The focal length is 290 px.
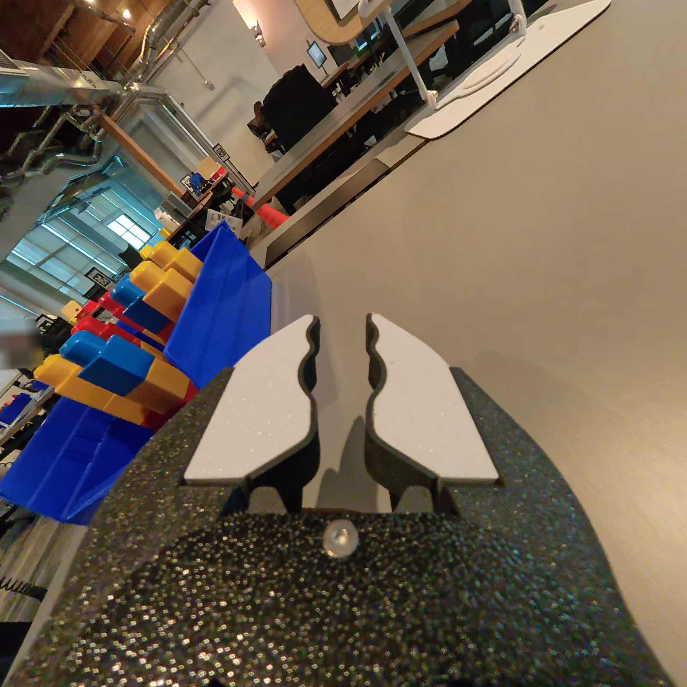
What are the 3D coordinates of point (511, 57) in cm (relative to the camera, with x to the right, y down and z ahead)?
(22.2, -37.9, 38.1)

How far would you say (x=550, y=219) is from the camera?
0.197 metres

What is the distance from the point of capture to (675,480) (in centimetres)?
9.8

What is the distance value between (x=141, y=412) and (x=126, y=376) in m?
0.074

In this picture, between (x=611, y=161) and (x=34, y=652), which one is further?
(x=611, y=161)

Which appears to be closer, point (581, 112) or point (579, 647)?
point (579, 647)

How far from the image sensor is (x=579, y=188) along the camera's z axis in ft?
0.647

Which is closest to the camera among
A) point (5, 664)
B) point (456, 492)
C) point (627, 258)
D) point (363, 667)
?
point (363, 667)

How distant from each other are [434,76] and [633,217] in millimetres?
1938

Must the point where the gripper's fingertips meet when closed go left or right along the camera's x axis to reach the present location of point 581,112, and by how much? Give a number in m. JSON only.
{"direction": "right", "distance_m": 0.201}

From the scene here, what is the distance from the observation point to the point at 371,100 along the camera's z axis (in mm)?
1346

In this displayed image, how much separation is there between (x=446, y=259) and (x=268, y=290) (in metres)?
0.260

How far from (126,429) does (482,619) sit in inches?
15.67

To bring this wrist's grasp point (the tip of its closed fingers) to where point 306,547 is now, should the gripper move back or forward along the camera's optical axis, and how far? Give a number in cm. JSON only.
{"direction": "back", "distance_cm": 9.5}

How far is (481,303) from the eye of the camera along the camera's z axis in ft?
0.620

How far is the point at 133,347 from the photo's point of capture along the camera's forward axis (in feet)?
0.850

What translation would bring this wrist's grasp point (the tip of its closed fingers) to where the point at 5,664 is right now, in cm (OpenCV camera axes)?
(-108.7, 104.3, 78.3)

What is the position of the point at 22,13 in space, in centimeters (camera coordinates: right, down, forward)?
(-387.1, -397.0, 347.0)

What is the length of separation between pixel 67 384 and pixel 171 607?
1.015ft

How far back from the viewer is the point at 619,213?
0.168 meters

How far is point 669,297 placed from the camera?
130 mm

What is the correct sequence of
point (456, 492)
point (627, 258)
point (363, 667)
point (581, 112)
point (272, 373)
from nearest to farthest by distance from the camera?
point (363, 667) → point (456, 492) → point (272, 373) → point (627, 258) → point (581, 112)

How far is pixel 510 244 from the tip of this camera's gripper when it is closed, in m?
0.145

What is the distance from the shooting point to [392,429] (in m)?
0.075

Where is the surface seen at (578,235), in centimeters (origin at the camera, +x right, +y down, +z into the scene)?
(14.4, -6.6, 17.6)

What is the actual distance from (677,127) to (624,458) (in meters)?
0.218

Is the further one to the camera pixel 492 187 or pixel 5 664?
pixel 5 664
